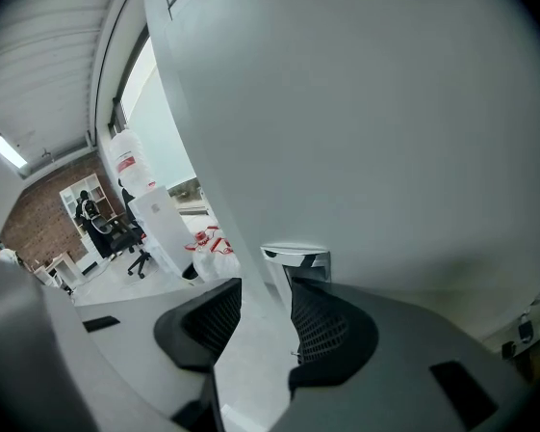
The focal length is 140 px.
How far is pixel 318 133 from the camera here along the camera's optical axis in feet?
0.164

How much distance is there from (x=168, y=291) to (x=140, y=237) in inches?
31.90

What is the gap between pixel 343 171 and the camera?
0.053 m

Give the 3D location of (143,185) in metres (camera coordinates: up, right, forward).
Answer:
(0.221, -0.964, 0.875)

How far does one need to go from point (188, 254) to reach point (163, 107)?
1.419 meters

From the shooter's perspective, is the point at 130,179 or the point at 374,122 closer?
the point at 374,122

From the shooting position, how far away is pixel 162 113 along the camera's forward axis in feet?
3.364

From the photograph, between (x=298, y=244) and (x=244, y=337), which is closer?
(x=298, y=244)

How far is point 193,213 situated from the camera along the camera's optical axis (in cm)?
149.2

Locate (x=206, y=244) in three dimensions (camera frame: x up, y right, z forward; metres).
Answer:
(-0.162, -0.354, 0.765)

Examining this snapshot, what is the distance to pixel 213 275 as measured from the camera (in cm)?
74.4

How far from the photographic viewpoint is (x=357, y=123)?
0.042m

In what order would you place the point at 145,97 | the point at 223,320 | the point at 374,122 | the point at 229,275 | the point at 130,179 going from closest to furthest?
1. the point at 374,122
2. the point at 223,320
3. the point at 229,275
4. the point at 130,179
5. the point at 145,97

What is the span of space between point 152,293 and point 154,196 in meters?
1.011

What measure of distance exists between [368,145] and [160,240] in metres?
1.288

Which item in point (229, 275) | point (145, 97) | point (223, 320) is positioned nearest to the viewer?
point (223, 320)

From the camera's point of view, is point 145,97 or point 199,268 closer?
point 199,268

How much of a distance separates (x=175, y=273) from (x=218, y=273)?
879 mm

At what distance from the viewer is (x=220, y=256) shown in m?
0.664

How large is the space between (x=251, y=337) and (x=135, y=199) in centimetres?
117.7

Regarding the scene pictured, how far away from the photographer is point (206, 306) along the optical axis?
6.4 centimetres

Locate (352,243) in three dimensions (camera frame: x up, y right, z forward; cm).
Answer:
(-1.4, 4.0, 6.6)

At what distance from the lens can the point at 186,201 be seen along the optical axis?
1.783m
